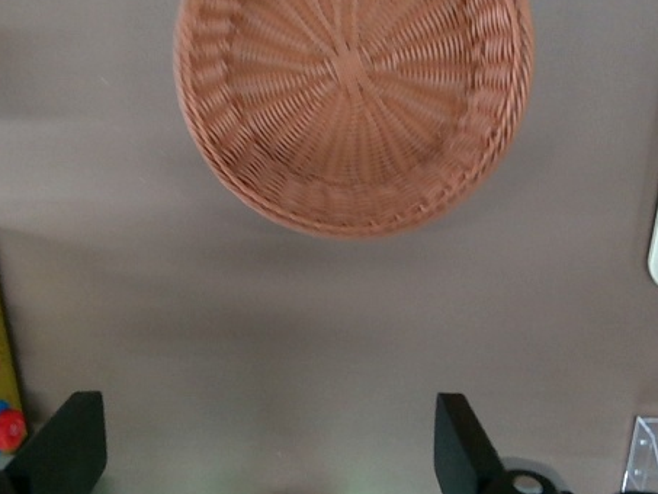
Give me the depth of pixel <266, 0>. No need to be exact. Reply in plain English.
Answer: Roughly 0.48 m from the viewpoint.
Determine the additional camera distance of pixel <285, 432> over pixel <175, 198>. No need to be exact. Reply in plain English.
Answer: By about 0.10 m.
How far into the scene is pixel <99, 249>, counting from the camera? No need to be exact. Reply in plain English.
Answer: About 0.58 m.
Determine the distance from pixel <100, 278> to pixel <175, 198>. No need to be exact. Reply in plain English.
Answer: Approximately 0.13 m.
